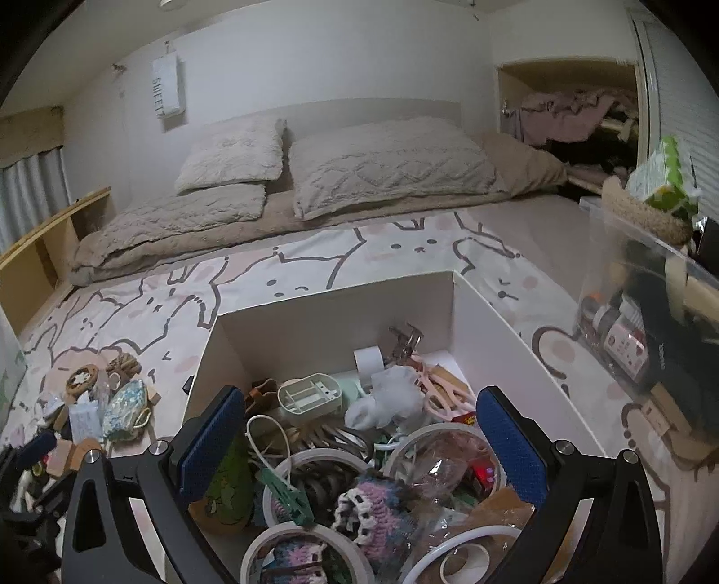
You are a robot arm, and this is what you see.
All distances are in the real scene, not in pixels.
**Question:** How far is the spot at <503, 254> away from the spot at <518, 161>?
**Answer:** About 593 mm.

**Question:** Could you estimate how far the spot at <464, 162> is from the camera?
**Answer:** About 769 mm.

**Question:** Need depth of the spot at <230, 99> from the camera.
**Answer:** About 796 mm.

